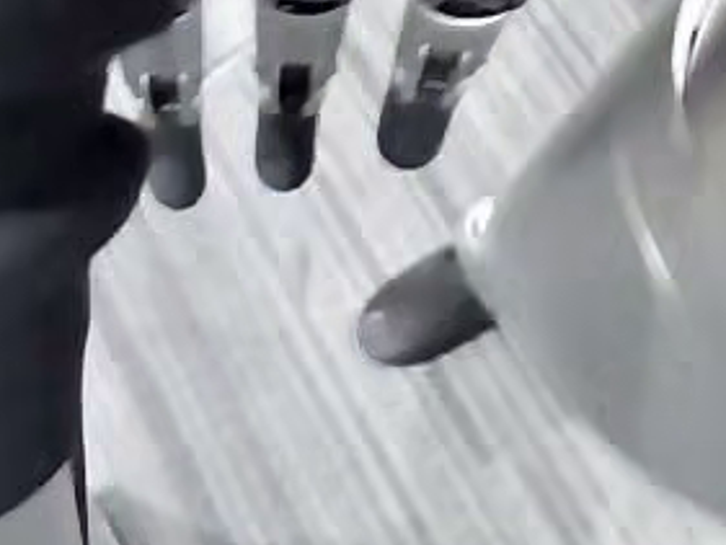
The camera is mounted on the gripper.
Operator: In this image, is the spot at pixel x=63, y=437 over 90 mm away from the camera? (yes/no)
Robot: no
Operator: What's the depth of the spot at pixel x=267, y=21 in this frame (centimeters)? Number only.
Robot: 14.2
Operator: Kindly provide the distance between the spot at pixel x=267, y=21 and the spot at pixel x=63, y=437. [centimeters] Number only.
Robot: 9.8
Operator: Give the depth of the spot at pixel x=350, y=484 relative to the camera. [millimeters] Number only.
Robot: 627
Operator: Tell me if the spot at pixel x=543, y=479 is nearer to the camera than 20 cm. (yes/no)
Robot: no
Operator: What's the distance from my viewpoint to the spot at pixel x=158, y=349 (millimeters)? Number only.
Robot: 675
